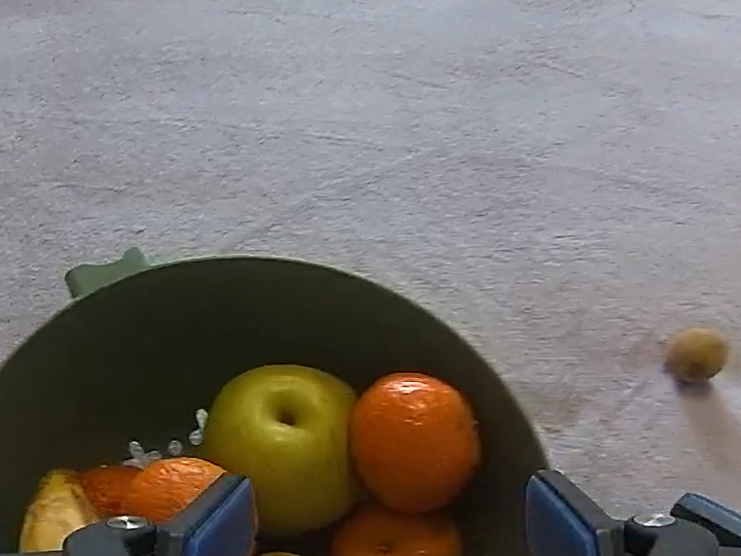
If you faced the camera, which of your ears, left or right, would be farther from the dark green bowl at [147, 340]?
Left
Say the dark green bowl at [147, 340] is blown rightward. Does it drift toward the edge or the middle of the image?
The middle
